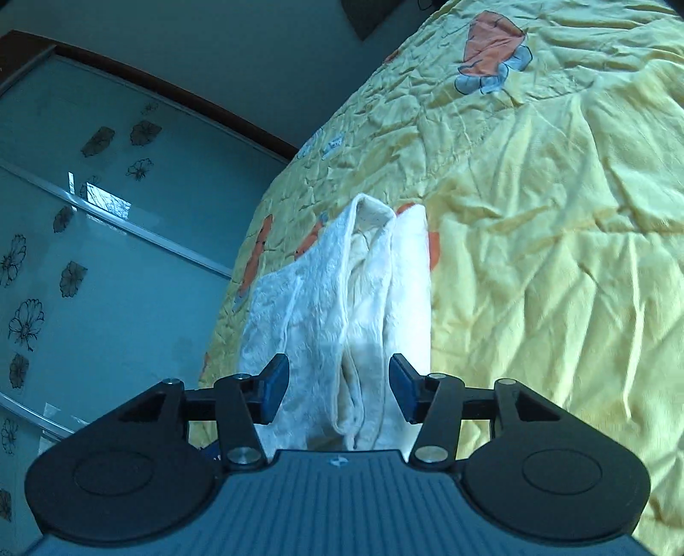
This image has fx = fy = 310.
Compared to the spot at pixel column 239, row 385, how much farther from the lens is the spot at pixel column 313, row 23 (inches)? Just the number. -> 36.8
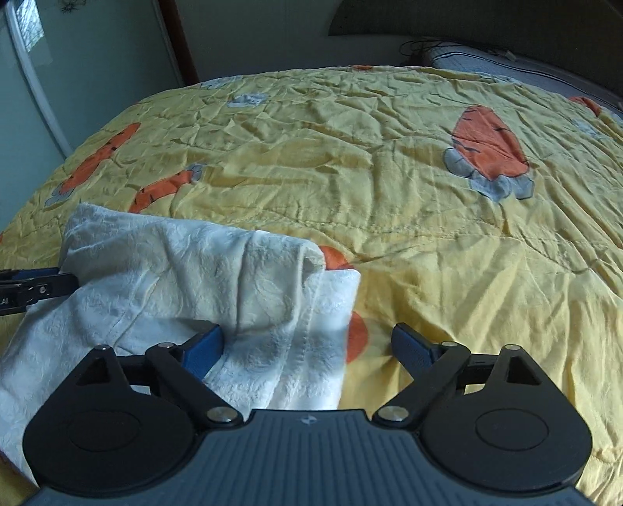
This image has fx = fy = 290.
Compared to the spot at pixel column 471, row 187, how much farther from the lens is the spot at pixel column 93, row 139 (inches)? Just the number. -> 10.4
